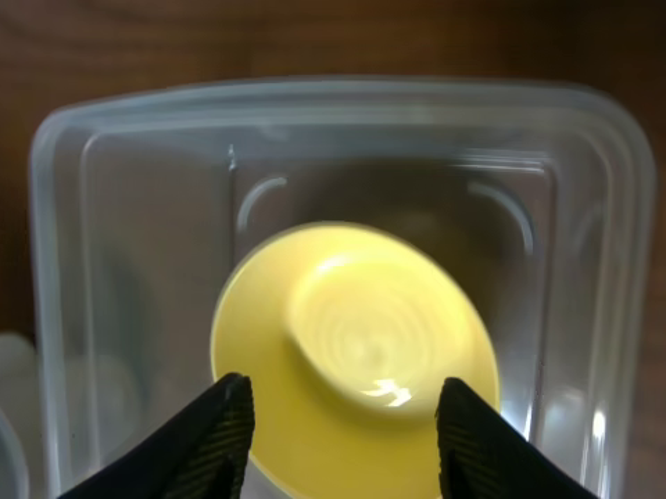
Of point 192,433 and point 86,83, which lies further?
point 86,83

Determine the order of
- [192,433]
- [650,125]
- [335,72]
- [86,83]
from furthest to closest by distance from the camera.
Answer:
1. [86,83]
2. [335,72]
3. [650,125]
4. [192,433]

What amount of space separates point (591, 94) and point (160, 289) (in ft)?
0.782

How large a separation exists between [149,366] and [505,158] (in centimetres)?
23.6

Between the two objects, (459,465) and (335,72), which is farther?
(335,72)

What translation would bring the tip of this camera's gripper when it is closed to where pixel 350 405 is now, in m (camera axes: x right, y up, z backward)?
(0.006, -0.031, -0.093)

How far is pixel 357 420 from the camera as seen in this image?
0.612 feet

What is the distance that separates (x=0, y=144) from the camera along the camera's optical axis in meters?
0.306

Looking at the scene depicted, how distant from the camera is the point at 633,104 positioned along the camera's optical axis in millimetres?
165

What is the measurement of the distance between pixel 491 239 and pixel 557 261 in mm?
27

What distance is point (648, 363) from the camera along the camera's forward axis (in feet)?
0.575

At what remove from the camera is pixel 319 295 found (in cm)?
18.2

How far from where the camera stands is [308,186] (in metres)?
0.222

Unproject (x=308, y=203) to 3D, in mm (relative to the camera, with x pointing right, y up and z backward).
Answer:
(-12, 23, -223)

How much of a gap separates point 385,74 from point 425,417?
147 mm

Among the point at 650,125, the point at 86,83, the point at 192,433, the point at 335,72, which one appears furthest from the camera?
the point at 86,83

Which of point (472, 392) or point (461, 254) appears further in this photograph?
point (461, 254)

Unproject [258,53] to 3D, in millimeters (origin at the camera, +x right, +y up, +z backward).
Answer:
(-37, 97, -222)

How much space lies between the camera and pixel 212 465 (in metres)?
0.078

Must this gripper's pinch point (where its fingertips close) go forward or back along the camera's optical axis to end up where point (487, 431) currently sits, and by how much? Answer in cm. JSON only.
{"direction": "back", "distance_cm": 2.4}

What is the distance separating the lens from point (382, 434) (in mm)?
182

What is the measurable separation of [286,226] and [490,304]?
0.344 feet

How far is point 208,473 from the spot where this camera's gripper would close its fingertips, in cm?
2.9

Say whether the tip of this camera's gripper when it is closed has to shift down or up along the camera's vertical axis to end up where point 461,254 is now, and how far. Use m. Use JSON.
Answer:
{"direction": "up", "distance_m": 0.032}

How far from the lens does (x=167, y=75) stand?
0.245 meters

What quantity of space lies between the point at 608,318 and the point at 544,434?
58 millimetres

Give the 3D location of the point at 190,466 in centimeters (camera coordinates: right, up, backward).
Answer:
(-2.1, -3.3, -6.8)
